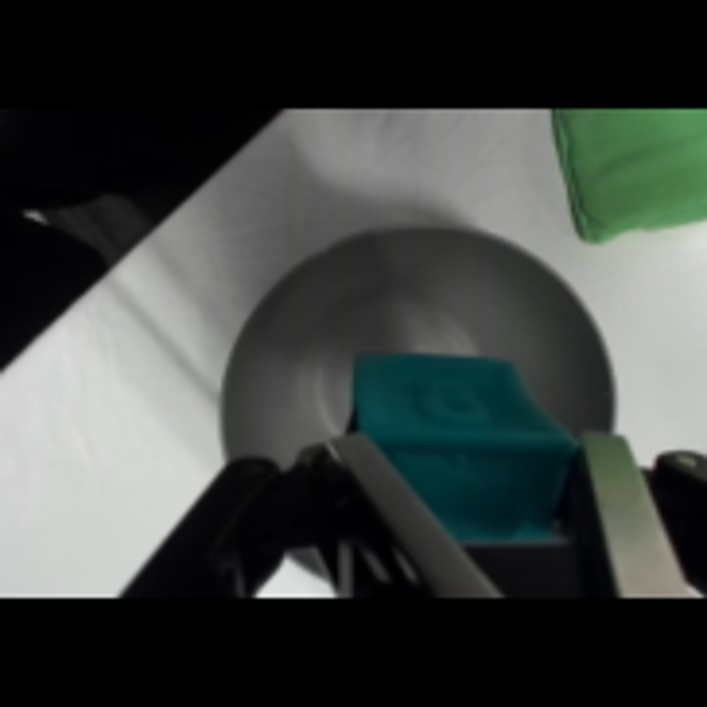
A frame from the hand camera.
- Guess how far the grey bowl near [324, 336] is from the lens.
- I'd say 25.7 cm.
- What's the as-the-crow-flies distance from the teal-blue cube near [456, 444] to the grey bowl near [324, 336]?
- Around 15.1 cm, point to point.
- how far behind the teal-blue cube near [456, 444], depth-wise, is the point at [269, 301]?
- 8.4 cm farther.
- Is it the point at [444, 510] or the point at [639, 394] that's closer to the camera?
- Going with the point at [444, 510].
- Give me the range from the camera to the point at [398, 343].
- About 26.0 cm.
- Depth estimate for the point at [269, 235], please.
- 25.0 cm.
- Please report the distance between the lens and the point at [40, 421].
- Somewhere near 26.9 cm.
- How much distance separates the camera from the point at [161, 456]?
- Estimated at 27.5 cm.
